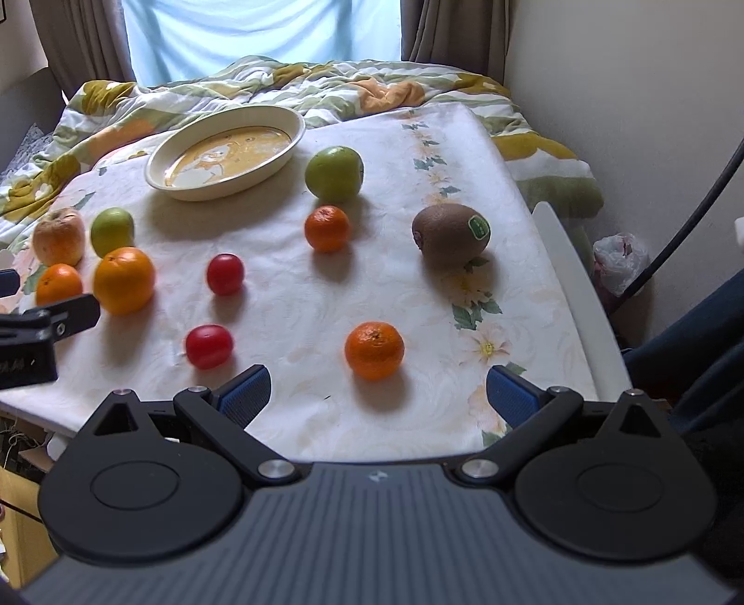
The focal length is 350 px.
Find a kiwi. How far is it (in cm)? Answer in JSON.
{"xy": [450, 234], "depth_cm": 24.3}
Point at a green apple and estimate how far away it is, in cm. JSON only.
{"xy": [112, 230], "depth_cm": 24.7}
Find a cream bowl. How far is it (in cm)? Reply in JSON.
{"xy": [272, 116], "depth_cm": 39.7}
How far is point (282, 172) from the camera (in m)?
0.347
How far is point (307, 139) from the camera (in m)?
0.395
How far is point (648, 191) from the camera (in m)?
0.564
